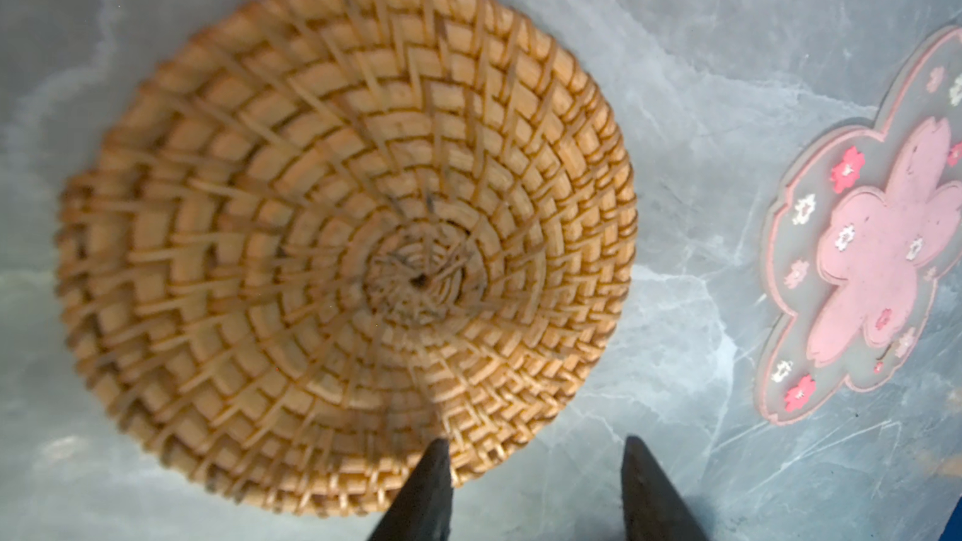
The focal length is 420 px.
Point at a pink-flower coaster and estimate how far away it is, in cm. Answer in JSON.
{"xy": [886, 195], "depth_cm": 16.6}
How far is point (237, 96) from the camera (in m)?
0.067
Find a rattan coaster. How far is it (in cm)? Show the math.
Location: (348, 237)
Edge pixels: (174, 468), (531, 24)
Size in the image = √((531 - 174)² + (468 - 24)²) = 570 px
Actual size ≈ 10.2 cm
Depth = focal length × actual size / size in the image = 420 × 10.2 / 570 = 7.5 cm
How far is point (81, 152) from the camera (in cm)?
6.4
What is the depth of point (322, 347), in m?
0.084
